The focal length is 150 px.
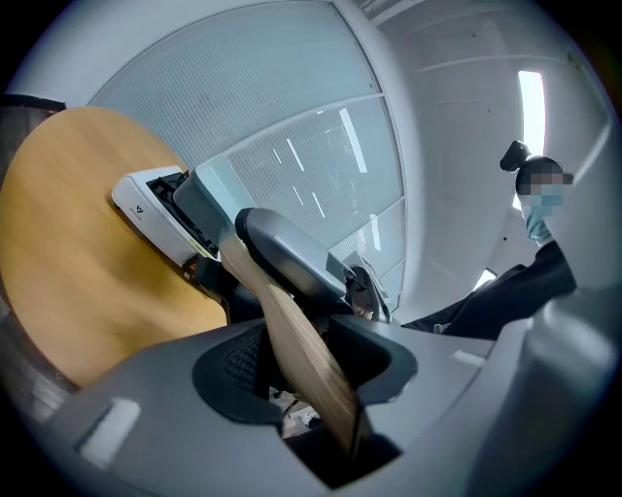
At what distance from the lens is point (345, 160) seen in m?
1.041

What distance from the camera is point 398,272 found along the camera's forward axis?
2205mm

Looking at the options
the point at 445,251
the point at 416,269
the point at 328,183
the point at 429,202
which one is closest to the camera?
the point at 328,183

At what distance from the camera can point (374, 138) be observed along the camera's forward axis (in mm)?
1034

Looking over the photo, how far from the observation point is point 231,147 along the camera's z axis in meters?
0.716

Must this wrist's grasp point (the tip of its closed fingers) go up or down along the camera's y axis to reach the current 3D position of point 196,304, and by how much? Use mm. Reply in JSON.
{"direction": "down", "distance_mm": 66}

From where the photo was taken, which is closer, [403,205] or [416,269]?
[403,205]

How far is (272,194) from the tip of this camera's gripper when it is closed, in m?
0.983

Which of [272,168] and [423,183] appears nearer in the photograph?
[272,168]

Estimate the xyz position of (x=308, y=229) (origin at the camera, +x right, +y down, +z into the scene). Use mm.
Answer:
(-23, -145, 1192)

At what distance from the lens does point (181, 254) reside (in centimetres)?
22.9

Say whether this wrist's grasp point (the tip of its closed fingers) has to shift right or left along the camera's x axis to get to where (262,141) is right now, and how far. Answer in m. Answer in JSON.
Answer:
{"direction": "left", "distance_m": 0.311}

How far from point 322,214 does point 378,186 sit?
646 mm

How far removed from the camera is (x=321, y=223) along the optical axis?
1.215 meters

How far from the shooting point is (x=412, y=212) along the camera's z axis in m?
1.676

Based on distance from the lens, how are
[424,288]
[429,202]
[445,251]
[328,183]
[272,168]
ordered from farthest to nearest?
[424,288], [445,251], [429,202], [328,183], [272,168]

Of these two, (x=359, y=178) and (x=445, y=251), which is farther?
(x=445, y=251)

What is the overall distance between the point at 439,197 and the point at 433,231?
0.611 meters

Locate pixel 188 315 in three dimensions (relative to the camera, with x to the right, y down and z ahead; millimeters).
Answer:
(-221, 124, 203)

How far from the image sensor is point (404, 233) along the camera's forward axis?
1.794m

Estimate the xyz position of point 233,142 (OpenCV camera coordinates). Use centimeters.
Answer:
(-46.8, -63.6, 71.2)

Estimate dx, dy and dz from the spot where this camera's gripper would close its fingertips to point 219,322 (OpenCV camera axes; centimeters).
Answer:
(-21.8, 12.0, 17.1)

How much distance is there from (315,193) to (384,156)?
78.5 centimetres

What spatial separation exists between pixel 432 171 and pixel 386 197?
0.992 metres

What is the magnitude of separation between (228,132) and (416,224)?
2.343m

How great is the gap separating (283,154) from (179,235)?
877 mm

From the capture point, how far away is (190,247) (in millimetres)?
235
